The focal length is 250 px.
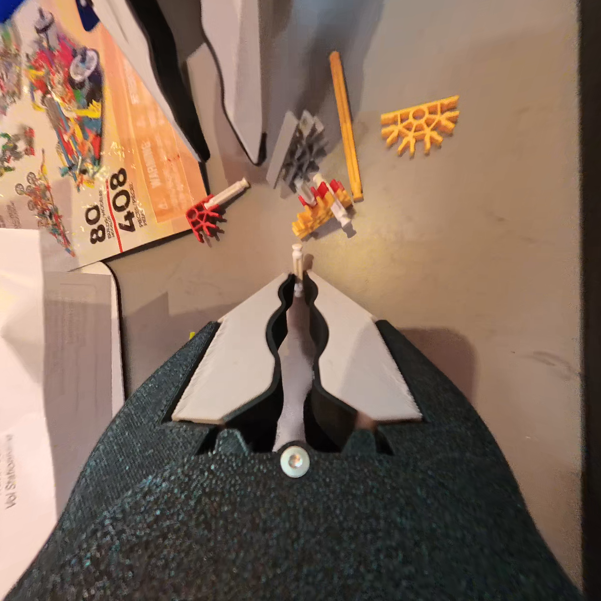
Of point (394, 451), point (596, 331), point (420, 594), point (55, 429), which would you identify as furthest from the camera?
point (55, 429)

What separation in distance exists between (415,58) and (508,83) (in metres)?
0.049

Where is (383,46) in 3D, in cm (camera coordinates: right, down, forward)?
(4.7, -14.5, 14.4)

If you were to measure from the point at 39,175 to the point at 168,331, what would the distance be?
0.191 metres

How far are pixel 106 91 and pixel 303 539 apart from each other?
28.8 cm

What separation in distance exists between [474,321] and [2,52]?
0.452 meters

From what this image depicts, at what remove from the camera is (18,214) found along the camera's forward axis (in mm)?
235

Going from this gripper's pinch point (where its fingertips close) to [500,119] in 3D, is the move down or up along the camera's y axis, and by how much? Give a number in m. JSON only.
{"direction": "up", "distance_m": 0.076}

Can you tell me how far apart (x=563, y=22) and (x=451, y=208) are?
9.5 cm

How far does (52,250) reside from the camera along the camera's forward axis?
0.739 ft

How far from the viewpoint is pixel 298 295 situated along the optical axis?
6.23 inches

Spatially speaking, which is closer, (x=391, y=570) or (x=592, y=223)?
(x=391, y=570)

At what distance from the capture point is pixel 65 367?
13.8 centimetres

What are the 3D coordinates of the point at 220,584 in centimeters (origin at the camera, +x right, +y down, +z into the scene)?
(-1.2, 4.2, 3.7)

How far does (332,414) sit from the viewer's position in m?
0.070

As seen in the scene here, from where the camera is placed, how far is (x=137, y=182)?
0.607 ft

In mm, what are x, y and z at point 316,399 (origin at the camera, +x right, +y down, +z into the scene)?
(5, 29, 74)

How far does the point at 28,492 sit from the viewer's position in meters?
0.075

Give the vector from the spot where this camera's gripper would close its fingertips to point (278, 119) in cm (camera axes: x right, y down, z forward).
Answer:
(-1.4, -10.2, 1.2)

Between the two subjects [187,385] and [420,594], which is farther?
[187,385]

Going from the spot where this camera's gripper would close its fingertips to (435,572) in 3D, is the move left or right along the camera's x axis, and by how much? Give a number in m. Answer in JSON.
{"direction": "right", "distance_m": 0.020}

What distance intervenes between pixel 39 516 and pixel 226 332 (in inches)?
3.00

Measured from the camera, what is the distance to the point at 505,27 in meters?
0.127

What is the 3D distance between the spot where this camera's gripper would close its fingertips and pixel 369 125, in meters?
0.095

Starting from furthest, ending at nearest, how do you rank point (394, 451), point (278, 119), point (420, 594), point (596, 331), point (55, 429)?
1. point (278, 119)
2. point (55, 429)
3. point (596, 331)
4. point (394, 451)
5. point (420, 594)

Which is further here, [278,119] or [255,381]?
[278,119]

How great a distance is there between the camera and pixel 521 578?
0.038 meters
